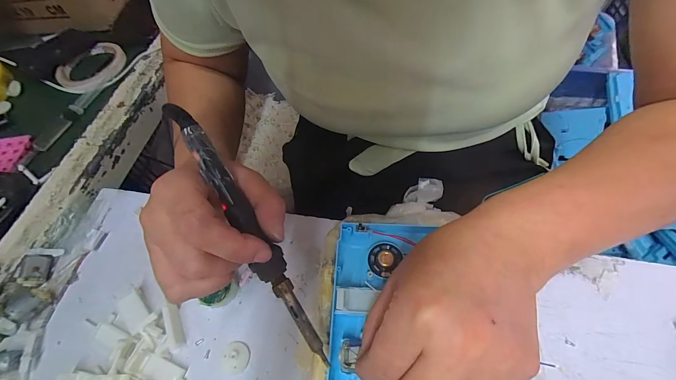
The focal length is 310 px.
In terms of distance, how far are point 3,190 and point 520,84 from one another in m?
0.517

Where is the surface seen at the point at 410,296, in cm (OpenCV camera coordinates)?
(3.6, 5.4, 15.4)

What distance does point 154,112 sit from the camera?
0.432m

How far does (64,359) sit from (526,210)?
382 mm

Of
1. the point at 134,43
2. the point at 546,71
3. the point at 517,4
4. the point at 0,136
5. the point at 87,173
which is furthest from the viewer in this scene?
the point at 134,43

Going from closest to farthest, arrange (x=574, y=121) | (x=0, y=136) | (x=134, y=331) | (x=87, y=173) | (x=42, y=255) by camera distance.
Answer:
(x=134, y=331), (x=42, y=255), (x=87, y=173), (x=0, y=136), (x=574, y=121)

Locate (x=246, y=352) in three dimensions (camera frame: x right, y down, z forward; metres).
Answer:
(-0.076, 0.135, 0.254)

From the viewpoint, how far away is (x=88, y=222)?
325mm

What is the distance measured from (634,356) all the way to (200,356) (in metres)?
0.347

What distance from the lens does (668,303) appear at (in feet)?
0.834

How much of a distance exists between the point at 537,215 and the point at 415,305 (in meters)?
0.098

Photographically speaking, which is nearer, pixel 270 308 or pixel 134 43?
pixel 270 308

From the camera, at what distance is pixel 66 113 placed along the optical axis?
1.307 ft

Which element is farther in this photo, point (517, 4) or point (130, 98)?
point (130, 98)

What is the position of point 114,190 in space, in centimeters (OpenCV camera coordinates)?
(-25.4, 0.0, 34.6)

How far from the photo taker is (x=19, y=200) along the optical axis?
12.90 inches

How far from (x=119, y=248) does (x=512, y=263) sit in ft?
1.156

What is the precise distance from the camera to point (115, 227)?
32.7 centimetres

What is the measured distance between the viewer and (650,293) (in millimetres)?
259

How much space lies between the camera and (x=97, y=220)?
32.7cm

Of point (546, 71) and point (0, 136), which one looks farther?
point (0, 136)

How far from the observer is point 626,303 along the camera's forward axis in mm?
255

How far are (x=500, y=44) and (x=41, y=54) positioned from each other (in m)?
0.636
